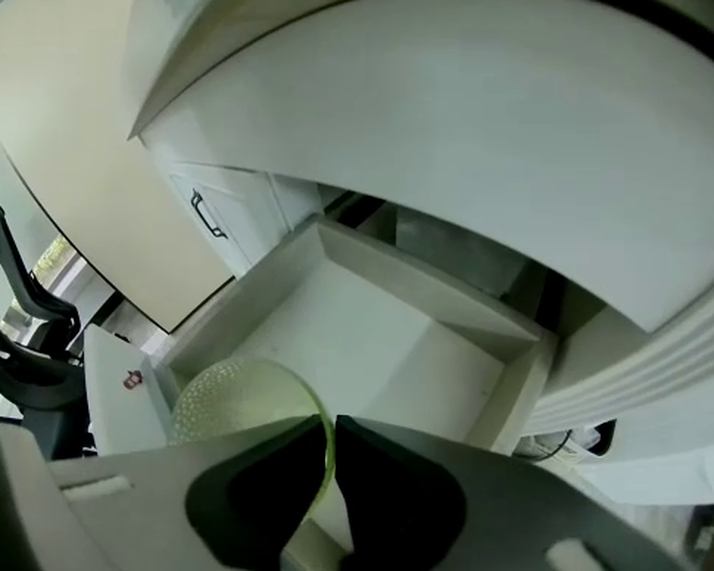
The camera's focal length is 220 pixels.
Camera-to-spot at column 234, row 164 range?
19.7 cm.
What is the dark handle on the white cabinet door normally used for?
Opening and closing the door
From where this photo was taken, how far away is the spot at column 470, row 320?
17.8 cm.
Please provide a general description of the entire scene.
The photo shows an indoor area viewed from above, with white furniture and an open, light-coloured drawer in the middle. A gripper with dark fingertips is holding a pale, curved object with a textured surface by its rim. A cabinet door with a dark handle is visible behind the drawer, and part of a black chair appears at the left.
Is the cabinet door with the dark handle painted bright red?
No, the cabinet door is white.
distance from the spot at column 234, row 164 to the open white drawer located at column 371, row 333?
22.3 cm.
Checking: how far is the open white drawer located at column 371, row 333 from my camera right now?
21.7 cm.
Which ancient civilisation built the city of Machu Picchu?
The Inca civilisation
